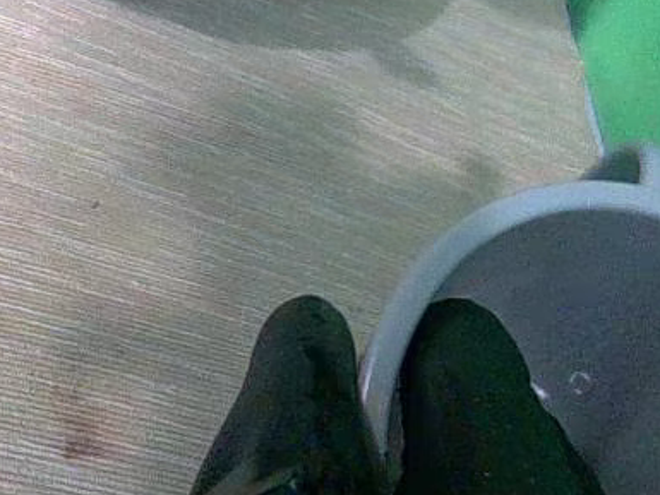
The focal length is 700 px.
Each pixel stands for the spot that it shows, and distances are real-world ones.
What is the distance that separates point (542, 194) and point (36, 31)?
5.94 inches

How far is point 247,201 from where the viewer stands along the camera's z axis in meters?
0.186

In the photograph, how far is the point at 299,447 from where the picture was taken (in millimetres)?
64

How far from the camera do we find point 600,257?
0.380 ft

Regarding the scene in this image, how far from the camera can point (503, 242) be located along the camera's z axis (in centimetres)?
10.4

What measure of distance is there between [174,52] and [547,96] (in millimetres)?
138

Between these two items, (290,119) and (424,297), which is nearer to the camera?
(424,297)

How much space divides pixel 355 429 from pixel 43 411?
95 millimetres

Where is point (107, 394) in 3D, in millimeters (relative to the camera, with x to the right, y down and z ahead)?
(-48, 32, 146)

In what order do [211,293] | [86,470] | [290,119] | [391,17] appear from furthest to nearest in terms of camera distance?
[391,17], [290,119], [211,293], [86,470]

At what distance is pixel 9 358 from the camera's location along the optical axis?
14.3 centimetres

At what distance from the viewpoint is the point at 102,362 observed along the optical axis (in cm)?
15.0

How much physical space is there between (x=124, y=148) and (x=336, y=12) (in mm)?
99

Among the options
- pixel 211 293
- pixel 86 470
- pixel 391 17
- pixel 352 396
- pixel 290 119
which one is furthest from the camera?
pixel 391 17

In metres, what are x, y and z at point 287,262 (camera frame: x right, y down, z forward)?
(-0.011, 0.004, 0.180)

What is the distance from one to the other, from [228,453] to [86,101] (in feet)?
0.468

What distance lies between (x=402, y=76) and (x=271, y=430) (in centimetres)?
18.8

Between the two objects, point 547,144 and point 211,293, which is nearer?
point 211,293

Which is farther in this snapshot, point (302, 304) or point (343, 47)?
point (343, 47)

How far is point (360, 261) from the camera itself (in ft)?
0.619

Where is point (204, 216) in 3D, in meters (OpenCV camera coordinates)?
(-0.032, -0.008, 0.179)

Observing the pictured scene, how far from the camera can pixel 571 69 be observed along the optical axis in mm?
277

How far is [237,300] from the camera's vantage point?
0.169m
